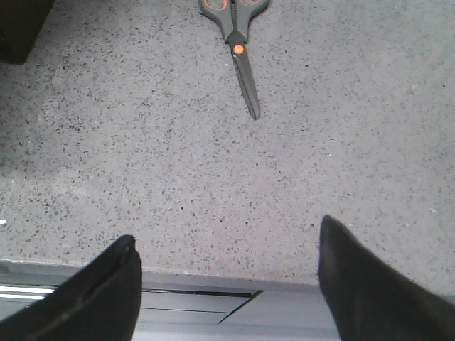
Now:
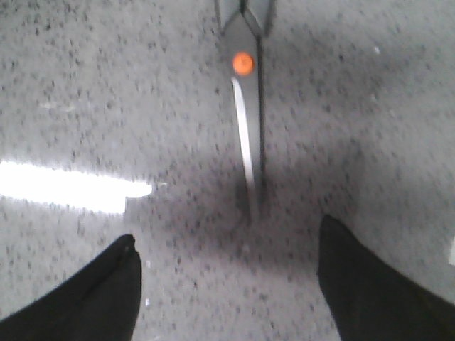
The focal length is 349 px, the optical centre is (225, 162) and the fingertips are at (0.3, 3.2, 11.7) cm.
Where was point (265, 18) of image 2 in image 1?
[246, 32]
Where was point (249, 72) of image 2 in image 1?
[242, 52]
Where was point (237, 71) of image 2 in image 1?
[235, 52]
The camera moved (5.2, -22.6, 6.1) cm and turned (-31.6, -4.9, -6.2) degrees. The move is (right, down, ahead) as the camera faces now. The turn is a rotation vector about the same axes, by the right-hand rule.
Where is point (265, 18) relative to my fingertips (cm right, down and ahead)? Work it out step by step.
In image 1: (246, 32)
Lens distortion: small
Corrected for the turn = (246, 32) rotated by (31.6, 4.9, 6.2) degrees = (332, -282)
Shift in y = -282 - 18 = -300 px
Pixels from centre = -282 - 162 = -444 px
Depth = (focal length * move down - pixels from centre * move ahead) / shift = (349 * (-22.6) - (-444) * 6.1) / (-300) = (-7887.4 - (-2708.4)) / (-300) = -5179 / (-300) = 17.3 cm
Right of the camera = (x - centre x) * depth / focal length = (265 - 225) * 17.3 / 349 = 2.0 cm
Down from the camera = (y - centre y) * depth / focal length = (18 - 162) * 17.3 / 349 = -7.1 cm
From the fingertips = (right, down, depth) - fingertips = (2.0, -7.1, 17.3) - (0.3, 3.2, 11.7) = (1.7, -10.3, 5.6) cm
Between the fingers? no
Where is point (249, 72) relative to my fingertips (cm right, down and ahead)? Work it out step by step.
In image 1: (242, 52)
Lens distortion: small
Corrected for the turn = (242, 52) rotated by (31.6, 4.9, 6.2) degrees = (319, -238)
Shift in y = -238 - 72 = -310 px
Pixels from centre = -238 - 162 = -400 px
Depth = (focal length * move down - pixels from centre * move ahead) / shift = (349 * (-22.6) - (-400) * 6.1) / (-310) = (-7887.4 - (-2440)) / (-310) = -5447.4 / (-310) = 17.6 cm
Right of the camera = (x - centre x) * depth / focal length = (249 - 225) * 17.6 / 349 = 1.2 cm
Down from the camera = (y - centre y) * depth / focal length = (72 - 162) * 17.6 / 349 = -4.5 cm
From the fingertips = (right, down, depth) - fingertips = (1.2, -4.5, 17.6) - (0.3, 3.2, 11.7) = (0.9, -7.7, 5.9) cm
Between the fingers? no
